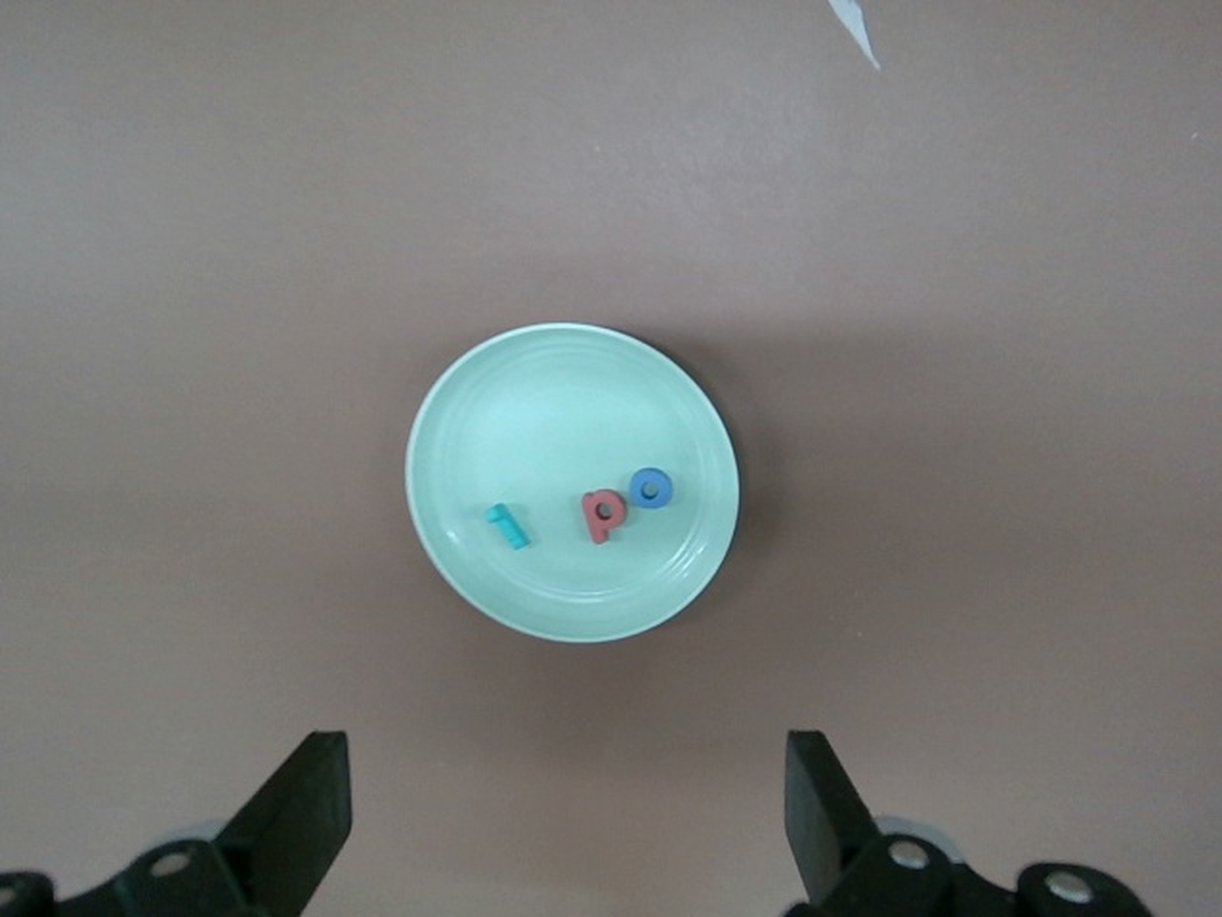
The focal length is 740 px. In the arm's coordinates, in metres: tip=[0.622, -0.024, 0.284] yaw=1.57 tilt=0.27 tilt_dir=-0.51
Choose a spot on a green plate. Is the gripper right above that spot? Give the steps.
Green plate: pixel (548, 415)
Spot straight below the gripper: (665, 415)
Gap right in the image ~ -0.070 m
Gap up in the image ~ -0.002 m
Image right, in the arm's axes = (cos(yaw), sin(yaw)) = (cos(1.57), sin(1.57)) = (0.001, 1.000)
Image up, in the arm's axes = (-sin(yaw), cos(yaw)) = (-1.000, 0.001)
Move = gap right * image right + gap up * image up = -0.070 * (0.001, 1.000) + (-0.002) * (-1.000, 0.001) = (0.002, -0.070) m
Target = tip + move = (0.622, -0.024) + (0.002, -0.070) = (0.624, -0.094) m
Length of the move = sqrt(0.002**2 + (-0.070)**2) = 0.070 m
Lined up (within 0.02 m)? 0.070 >= 0.02, so no
